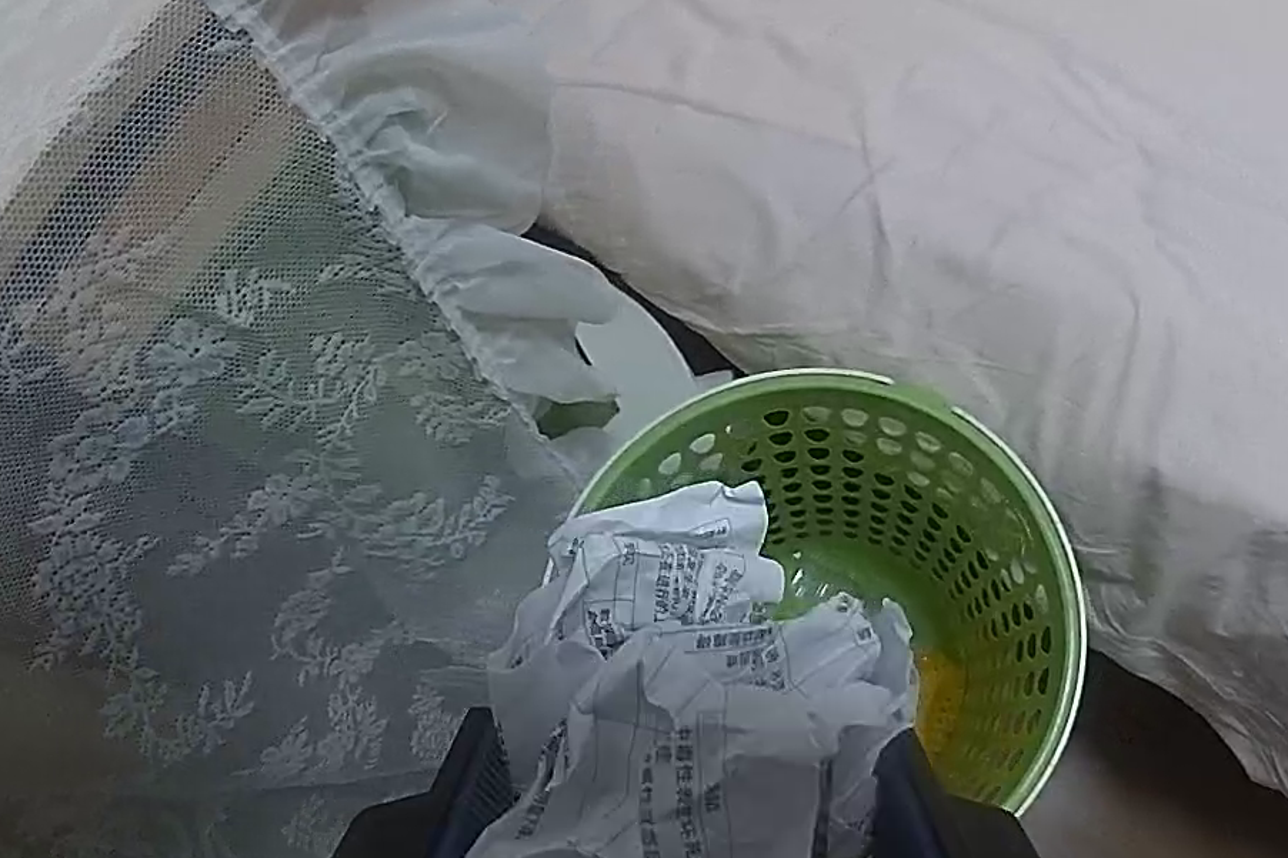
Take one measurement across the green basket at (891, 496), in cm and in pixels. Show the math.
Actual span ≈ 23.9 cm
Edge pixels: (692, 400), (1079, 693)
Apparent span = √((1079 − 692)² + (693 − 400)²) = 485 px
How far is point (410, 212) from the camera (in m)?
0.32
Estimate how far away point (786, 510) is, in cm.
59.6
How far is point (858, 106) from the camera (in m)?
0.52
